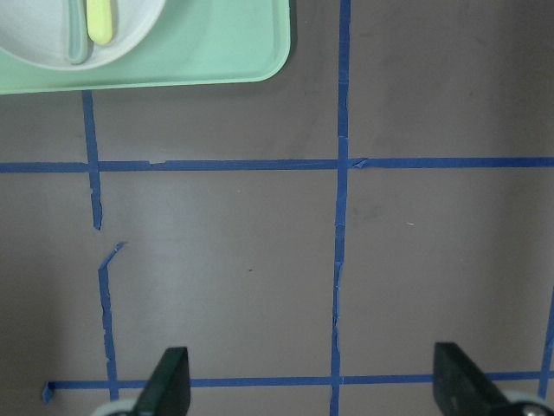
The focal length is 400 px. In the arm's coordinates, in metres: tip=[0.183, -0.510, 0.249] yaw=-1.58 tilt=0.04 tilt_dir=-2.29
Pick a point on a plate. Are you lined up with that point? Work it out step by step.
Plate: at (33, 25)
Spot straight below the gripper: (285, 234)
Gap right in the picture ≈ -0.224 m
Gap up in the picture ≈ 0.201 m
Picture right, in the arm's axes = (cos(yaw), sin(yaw)) = (cos(-1.58), sin(-1.58)) = (-0.009, -1.000)
Picture up, in the arm's axes = (-sin(yaw), cos(yaw)) = (1.000, -0.009)
Move = gap right × picture right + gap up × picture up = -0.224 × (-0.009, -1.000) + 0.201 × (1.000, -0.009) = (0.203, 0.222) m
New position = tip + move = (0.183, -0.510) + (0.203, 0.222) = (0.386, -0.288) m
Length of the move = √(0.203² + 0.222²) = 0.301 m
Lined up (within 0.02 m)? 0.301 ≥ 0.02, so no
